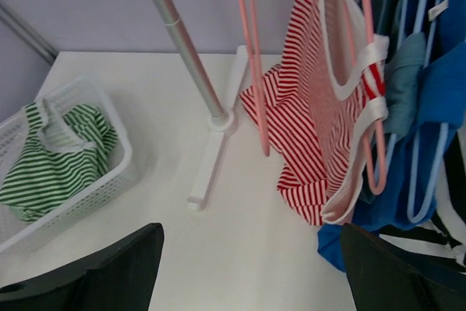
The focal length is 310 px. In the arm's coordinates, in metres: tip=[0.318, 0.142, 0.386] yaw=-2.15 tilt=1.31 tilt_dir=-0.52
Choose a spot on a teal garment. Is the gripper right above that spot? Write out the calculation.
Teal garment: pixel (404, 67)
Going straight down, the gripper lands at: (311, 301)
Error right in the picture ≈ 0.096 m
Error up in the picture ≈ 0.112 m
Picture right, in the arm's axes = (cos(yaw), sin(yaw)) = (cos(-2.15), sin(-2.15)) = (-0.547, -0.837)
Picture up, in the arm's axes = (-sin(yaw), cos(yaw)) = (0.837, -0.547)
Move = error right × picture right + error up × picture up = 0.096 × (-0.547, -0.837) + 0.112 × (0.837, -0.547) = (0.041, -0.142) m
Goal = tip + move = (0.318, 0.142) + (0.041, -0.142) = (0.359, 0.000) m
Length of the move = √(0.041² + (-0.142)²) = 0.148 m
Lined up (within 0.02 m)? 0.148 ≥ 0.02, so no
